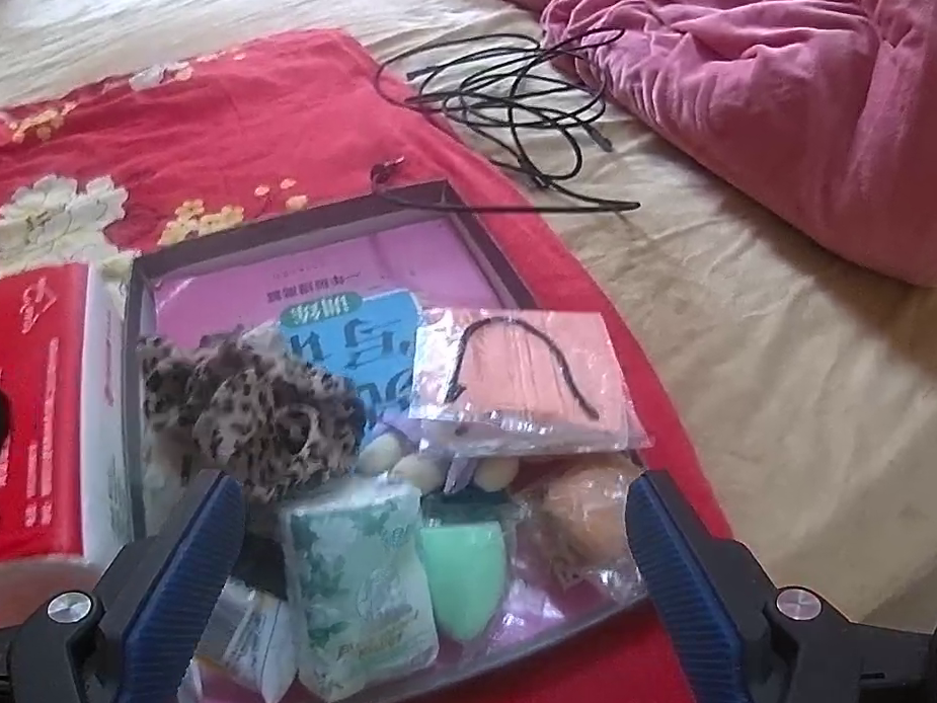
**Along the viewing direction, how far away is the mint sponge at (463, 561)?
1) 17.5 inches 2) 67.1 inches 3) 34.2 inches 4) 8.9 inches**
4

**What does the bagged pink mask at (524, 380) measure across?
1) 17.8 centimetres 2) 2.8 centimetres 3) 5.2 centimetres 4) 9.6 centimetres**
4

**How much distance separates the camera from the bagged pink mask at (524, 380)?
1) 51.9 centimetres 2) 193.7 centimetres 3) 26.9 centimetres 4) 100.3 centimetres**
3

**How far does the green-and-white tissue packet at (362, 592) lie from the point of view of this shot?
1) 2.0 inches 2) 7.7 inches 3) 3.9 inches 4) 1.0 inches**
2

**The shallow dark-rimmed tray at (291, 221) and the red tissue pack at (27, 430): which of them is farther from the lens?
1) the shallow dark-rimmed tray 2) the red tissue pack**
1

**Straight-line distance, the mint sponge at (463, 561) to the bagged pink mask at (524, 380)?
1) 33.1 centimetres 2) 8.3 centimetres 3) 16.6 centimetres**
2

